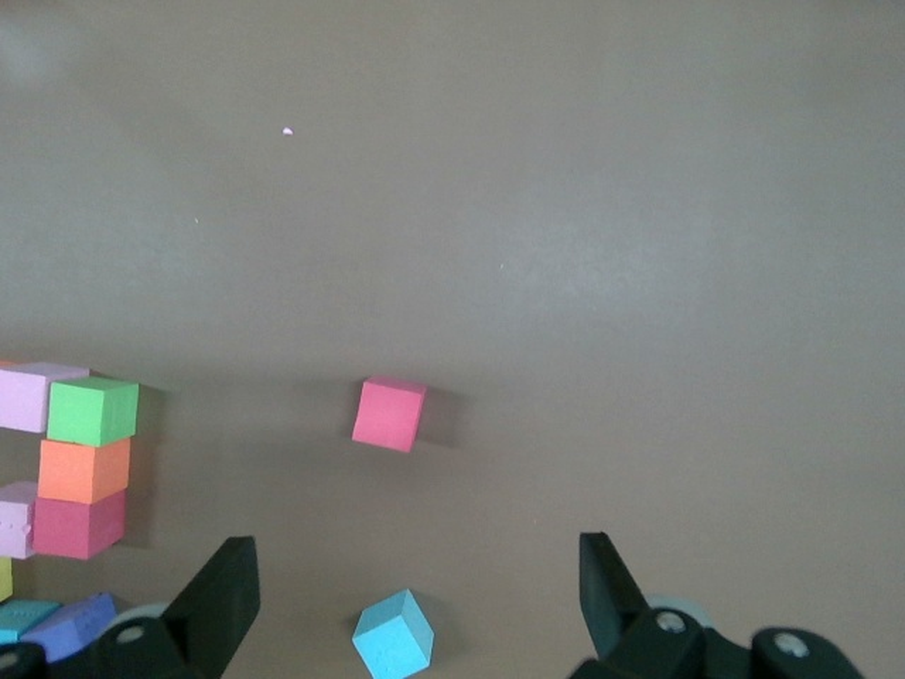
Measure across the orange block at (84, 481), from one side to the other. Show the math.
Real size ≈ 5.9 cm
Opposite edges: (84, 446), (84, 502)
Size in the image = 502 - 446 = 56 px
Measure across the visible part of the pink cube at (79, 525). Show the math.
Real size ≈ 5.8 cm
Opposite edges: (78, 503), (81, 558)
Size in the image = sqrt((81 - 78)^2 + (558 - 503)^2) = 55 px
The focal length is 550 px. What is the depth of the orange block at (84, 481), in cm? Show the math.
Depth = focal length * real size / size in the image = 550 * 5.9 / 56 = 57.9 cm
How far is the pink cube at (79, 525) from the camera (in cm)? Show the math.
Depth = focal length * real size / size in the image = 550 * 5.8 / 55 = 58.0 cm
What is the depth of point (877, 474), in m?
0.568
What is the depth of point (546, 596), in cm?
60.0
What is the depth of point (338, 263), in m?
0.592
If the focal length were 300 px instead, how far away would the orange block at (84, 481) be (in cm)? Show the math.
Depth = focal length * real size / size in the image = 300 * 5.9 / 56 = 31.6 cm
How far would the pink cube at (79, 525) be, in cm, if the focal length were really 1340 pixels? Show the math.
Depth = focal length * real size / size in the image = 1340 * 5.8 / 55 = 141.3 cm
